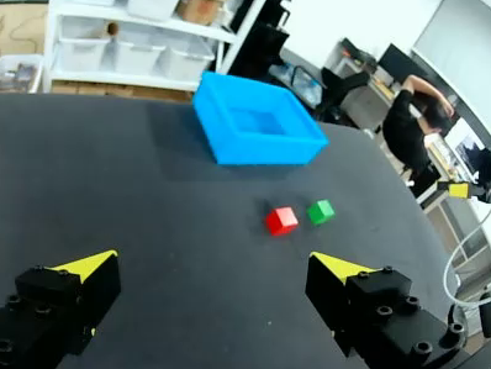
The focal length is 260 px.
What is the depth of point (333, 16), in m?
2.02
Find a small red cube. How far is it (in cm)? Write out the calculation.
Location: (280, 221)
Opposite edges: (267, 227), (294, 214)
Size in pixels = √((294 − 267)² + (227 − 214)²) = 30 px
Physical size ≈ 4.3 cm
Distance = focal length × physical size ÷ size in pixels = 260 × 4.3 ÷ 30 = 37.3 cm
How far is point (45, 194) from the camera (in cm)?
25.1
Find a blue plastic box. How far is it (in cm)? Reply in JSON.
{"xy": [255, 122], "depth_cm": 54.2}
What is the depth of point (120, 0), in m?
1.18
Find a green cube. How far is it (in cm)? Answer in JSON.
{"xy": [321, 212], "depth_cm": 40.0}
